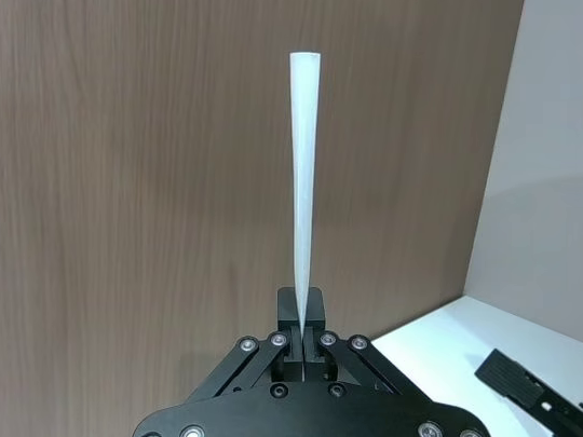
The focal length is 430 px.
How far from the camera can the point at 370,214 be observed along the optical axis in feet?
1.77

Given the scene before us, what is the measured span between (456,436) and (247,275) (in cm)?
33.3

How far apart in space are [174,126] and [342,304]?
33.0 centimetres

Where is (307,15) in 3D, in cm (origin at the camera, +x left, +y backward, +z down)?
(-1.5, -38.4, -18.8)

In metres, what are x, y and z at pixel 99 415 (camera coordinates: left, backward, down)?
(0.158, -0.355, 0.163)

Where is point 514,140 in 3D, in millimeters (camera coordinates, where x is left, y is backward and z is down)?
(-358, -678, -125)

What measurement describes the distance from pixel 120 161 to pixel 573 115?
62.9 cm

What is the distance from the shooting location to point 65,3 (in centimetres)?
26.6

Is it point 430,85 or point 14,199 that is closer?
point 14,199

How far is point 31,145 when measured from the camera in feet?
0.89

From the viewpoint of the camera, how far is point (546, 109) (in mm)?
639

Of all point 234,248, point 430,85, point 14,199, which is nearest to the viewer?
point 14,199

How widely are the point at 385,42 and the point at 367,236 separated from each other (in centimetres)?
23.5

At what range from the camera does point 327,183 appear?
1.555 feet

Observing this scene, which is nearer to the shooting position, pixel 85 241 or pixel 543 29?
pixel 85 241

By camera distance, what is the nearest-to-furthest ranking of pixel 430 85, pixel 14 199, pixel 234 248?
pixel 14 199 < pixel 234 248 < pixel 430 85

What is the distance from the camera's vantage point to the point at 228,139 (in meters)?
0.38

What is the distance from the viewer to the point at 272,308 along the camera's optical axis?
1.528ft

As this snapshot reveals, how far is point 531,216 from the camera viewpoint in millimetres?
684

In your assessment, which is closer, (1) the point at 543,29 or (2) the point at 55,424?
(2) the point at 55,424

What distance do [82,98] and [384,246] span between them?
0.42 meters

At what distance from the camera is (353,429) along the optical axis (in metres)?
0.11

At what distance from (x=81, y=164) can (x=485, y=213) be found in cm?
66.1
